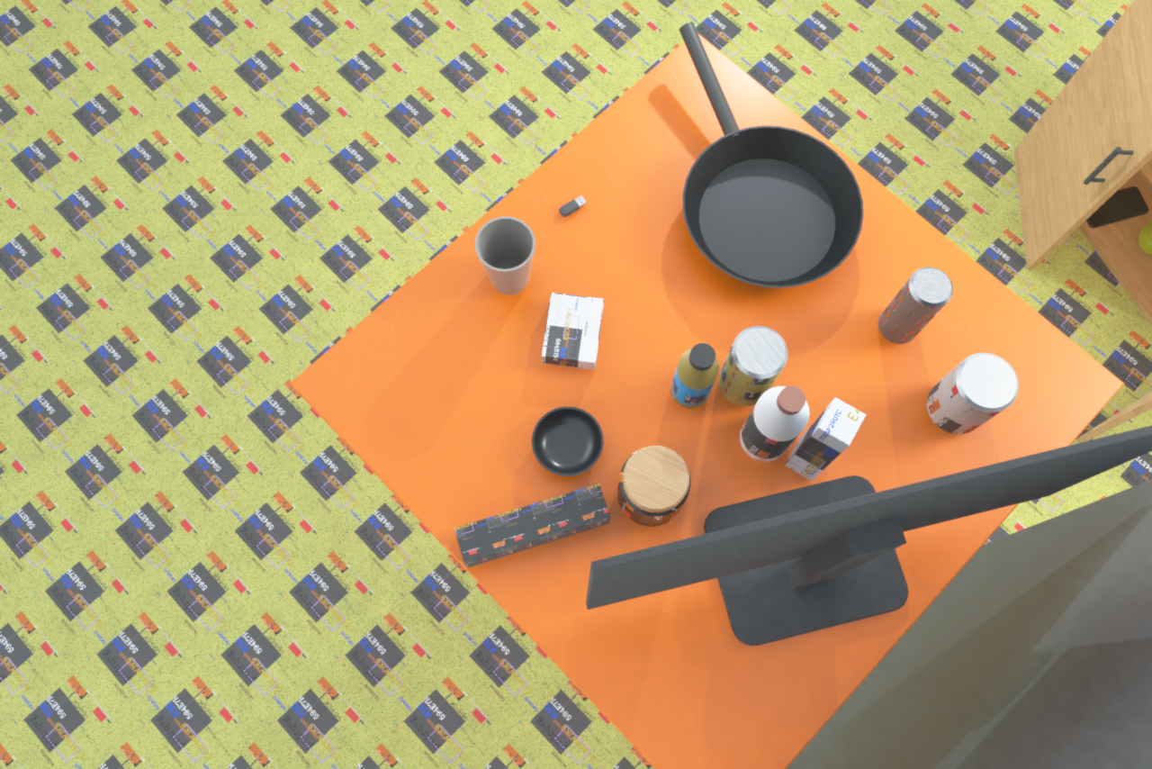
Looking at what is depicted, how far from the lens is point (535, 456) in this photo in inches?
48.34

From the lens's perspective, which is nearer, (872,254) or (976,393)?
(976,393)

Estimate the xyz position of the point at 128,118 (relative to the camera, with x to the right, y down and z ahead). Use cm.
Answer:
(-106.2, -63.1, 235.2)

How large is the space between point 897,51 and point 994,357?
4.888ft

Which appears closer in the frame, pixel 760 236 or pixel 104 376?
pixel 760 236

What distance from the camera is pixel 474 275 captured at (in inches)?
52.32

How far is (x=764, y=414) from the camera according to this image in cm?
113.6

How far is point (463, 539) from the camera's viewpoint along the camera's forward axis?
3.870ft

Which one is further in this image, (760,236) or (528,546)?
(760,236)

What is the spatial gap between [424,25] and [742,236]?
4.651 ft

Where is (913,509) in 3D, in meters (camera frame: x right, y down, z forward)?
(0.315, 0.116, 0.925)

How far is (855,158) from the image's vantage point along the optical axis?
2325 mm

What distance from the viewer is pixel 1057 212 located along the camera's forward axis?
2.103 metres

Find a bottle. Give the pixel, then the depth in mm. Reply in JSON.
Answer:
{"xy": [774, 422], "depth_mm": 1128}

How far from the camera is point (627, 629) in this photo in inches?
46.78

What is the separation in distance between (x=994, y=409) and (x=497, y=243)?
642 millimetres

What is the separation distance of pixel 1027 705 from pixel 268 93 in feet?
6.761

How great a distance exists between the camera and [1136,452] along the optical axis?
922 millimetres
